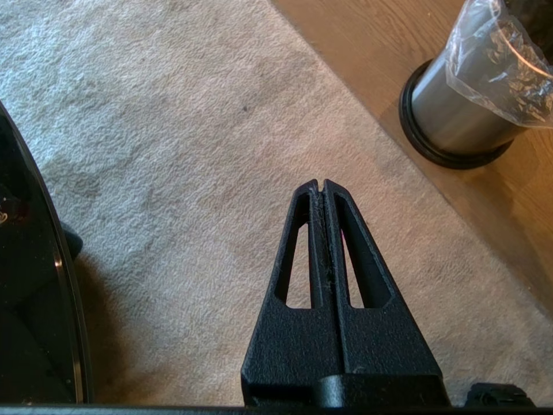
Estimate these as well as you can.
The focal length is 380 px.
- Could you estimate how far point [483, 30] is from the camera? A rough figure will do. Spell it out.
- four hundred thirty-three millimetres
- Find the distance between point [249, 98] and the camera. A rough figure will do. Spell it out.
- seven hundred forty-two millimetres
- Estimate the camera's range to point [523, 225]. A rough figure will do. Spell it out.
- six hundred ninety millimetres
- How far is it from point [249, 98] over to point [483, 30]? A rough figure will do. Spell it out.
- four hundred twenty-seven millimetres
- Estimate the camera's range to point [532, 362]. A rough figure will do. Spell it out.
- six hundred forty-four millimetres
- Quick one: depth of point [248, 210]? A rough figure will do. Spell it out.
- six hundred ninety-nine millimetres
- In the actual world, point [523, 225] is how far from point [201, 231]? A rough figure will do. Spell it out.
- six hundred two millimetres
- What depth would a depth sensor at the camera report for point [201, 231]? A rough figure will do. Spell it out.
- six hundred ninety-two millimetres
